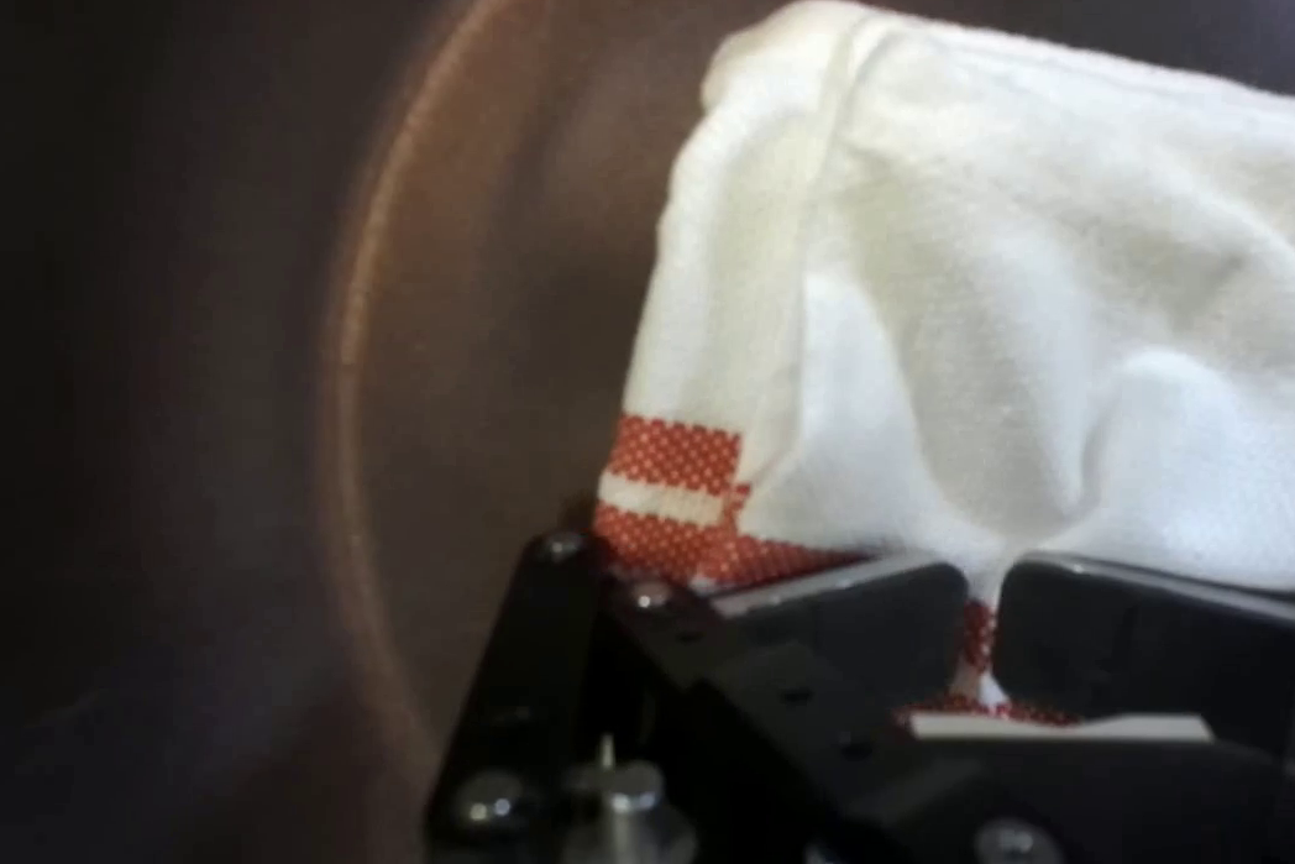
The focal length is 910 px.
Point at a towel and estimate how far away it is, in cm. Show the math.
Location: (1088, 282)
Endpoints: (1077, 552), (1103, 56)
Size in pixels = sqrt((1103 - 1077)^2 + (552 - 56)^2) = 497 px
True size: about 7.1 cm
Distance = focal length * true size / size in pixels = 910 * 7.1 / 497 = 13.0 cm
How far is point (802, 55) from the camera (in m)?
0.14
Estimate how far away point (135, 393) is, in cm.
13.1
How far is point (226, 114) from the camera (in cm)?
13.1
